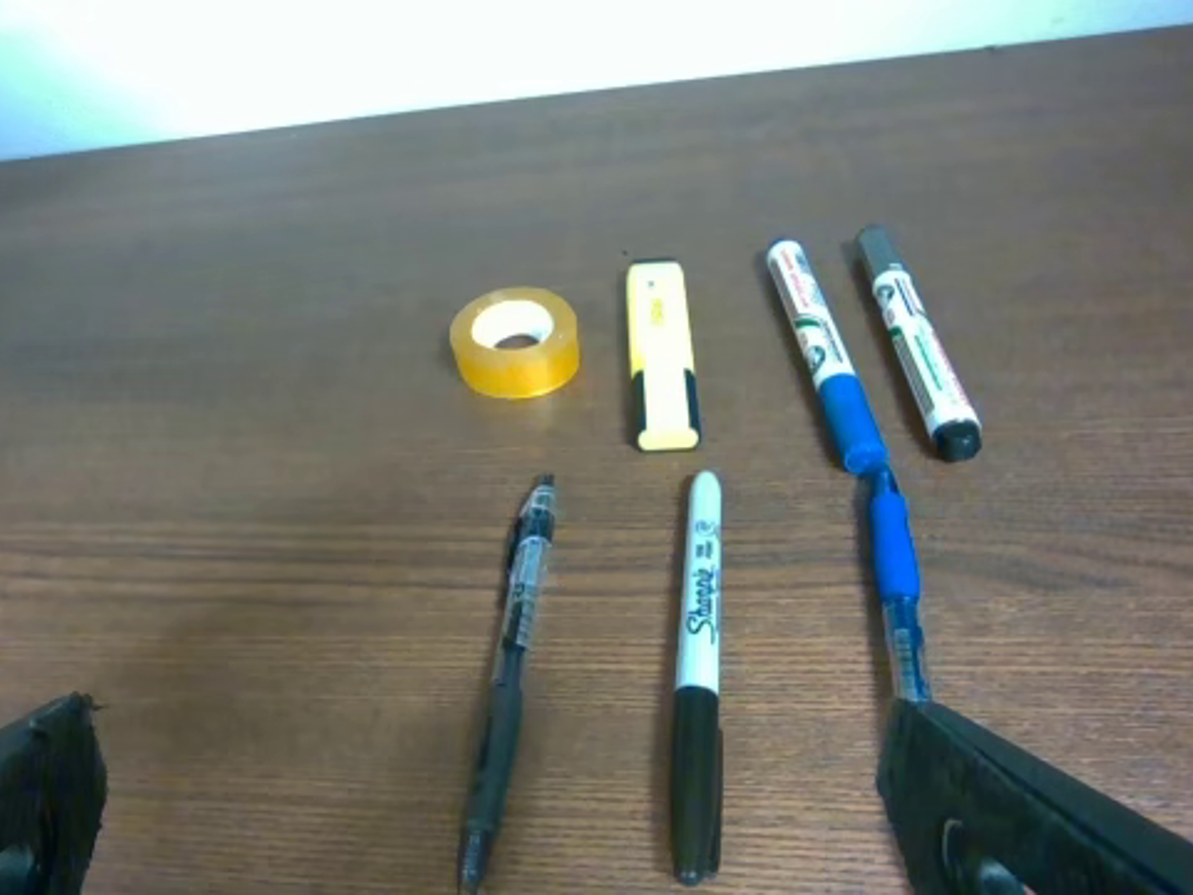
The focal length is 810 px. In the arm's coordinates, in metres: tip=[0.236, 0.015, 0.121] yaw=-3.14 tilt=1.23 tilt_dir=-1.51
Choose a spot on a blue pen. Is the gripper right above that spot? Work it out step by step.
Blue pen: at (858, 438)
Where the gripper would land: below the picture
Offset right in the picture ≈ 0.108 m
Offset up in the picture ≈ 0.163 m
Picture right, in the arm's axes = (cos(yaw), sin(yaw)) = (cos(-3.14), sin(-3.14)) = (-1.000, -0.002)
Picture up, in the arm's axes = (-sin(yaw), cos(yaw)) = (0.002, -1.000)
Move = offset right * picture right + offset up * picture up = 0.108 * (-1.000, -0.002) + 0.163 * (0.002, -1.000) = (-0.108, -0.163) m
Target = tip + move = (0.236, 0.015) + (-0.108, -0.163) = (0.128, -0.148) m
Length of the move = sqrt((-0.108)^2 + (-0.163)^2) = 0.196 m
Lined up (within 0.02 m)? 0.196 >= 0.02, so no
